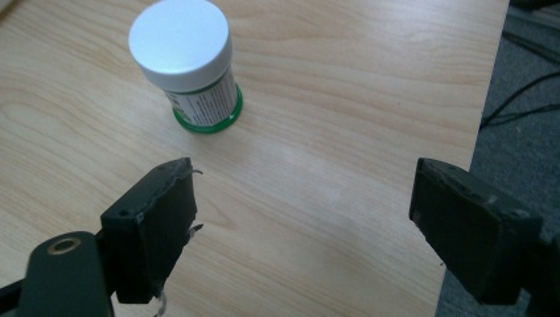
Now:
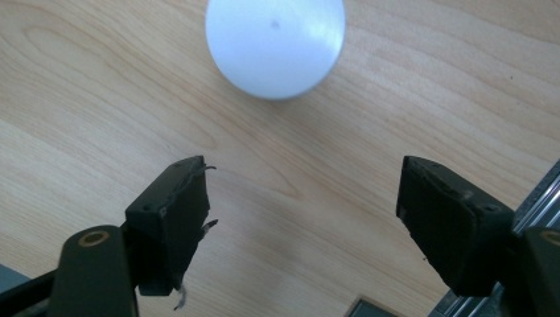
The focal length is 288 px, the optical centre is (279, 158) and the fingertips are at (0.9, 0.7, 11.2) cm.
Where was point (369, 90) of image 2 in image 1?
[285, 122]
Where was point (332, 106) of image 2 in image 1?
[255, 137]
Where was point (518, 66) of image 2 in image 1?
[399, 96]
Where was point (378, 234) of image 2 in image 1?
[325, 262]
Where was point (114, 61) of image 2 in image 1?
[70, 120]
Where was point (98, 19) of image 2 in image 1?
[65, 92]
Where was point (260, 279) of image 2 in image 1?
out of view
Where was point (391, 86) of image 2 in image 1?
[304, 117]
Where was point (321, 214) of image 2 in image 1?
[257, 244]
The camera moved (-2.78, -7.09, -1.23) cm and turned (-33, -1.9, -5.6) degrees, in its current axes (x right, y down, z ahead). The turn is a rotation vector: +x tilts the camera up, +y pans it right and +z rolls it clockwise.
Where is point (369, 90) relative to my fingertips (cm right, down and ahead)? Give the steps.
Same point in image 1: (285, 122)
Lens distortion: small
With the camera's turn undone = (285, 122) rotated by (33, 1.9, 5.6) degrees = (313, -83)
Parallax in y = -83 - 90 = -173 px
Pixels from centre = -83 - 158 = -241 px
Depth = (focal length · move down - pixels from centre · move ahead) / parallax = (288 · (-7.09) - (-241) · (-1.23)) / (-173) = (-2041.92 - 296.43) / (-173) = -2338.35 / (-173) = 13.5 cm
Right of the camera = (x - centre x) · depth / focal length = (369 - 279) · 13.5 / 288 = 4.2 cm
Down from the camera = (y - centre y) · depth / focal length = (90 - 158) · 13.5 / 288 = -3.2 cm
From the fingertips = (right, down, depth) - fingertips = (4.2, -3.2, 13.5) - (0.9, 0.7, 11.2) = (3.3, -3.9, 2.3) cm
Between the fingers? no
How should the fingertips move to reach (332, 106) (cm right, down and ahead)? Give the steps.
Same point in image 1: (255, 137)
Lens distortion: small
With the camera's turn undone = (255, 137) rotated by (33, 1.9, 5.6) degrees = (272, -62)
Parallax in y = -62 - 106 = -168 px
Pixels from centre = -62 - 158 = -220 px
Depth = (focal length · move down - pixels from centre · move ahead) / parallax = (288 · (-7.09) - (-220) · (-1.23)) / (-168) = (-2041.92 - 270.6) / (-168) = -2312.52 / (-168) = 13.8 cm
Right of the camera = (x - centre x) · depth / focal length = (332 - 279) · 13.8 / 288 = 2.5 cm
Down from the camera = (y - centre y) · depth / focal length = (106 - 158) · 13.8 / 288 = -2.5 cm
From the fingertips = (right, down, depth) - fingertips = (2.5, -2.5, 13.8) - (0.9, 0.7, 11.2) = (1.6, -3.2, 2.6) cm
Between the fingers? no
